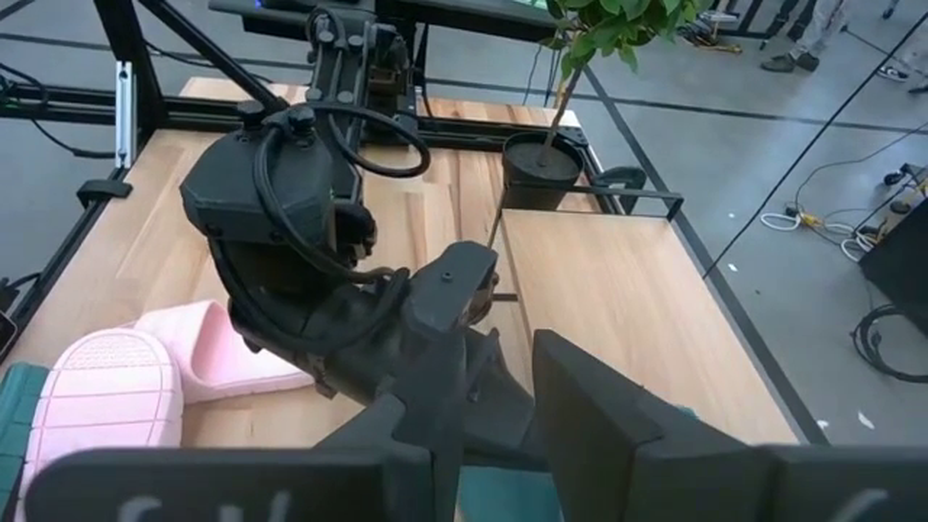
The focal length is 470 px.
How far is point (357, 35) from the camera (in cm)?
37.8
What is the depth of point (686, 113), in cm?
291.6
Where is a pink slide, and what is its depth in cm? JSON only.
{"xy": [224, 370], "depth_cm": 45.5}
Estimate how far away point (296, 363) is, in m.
0.265
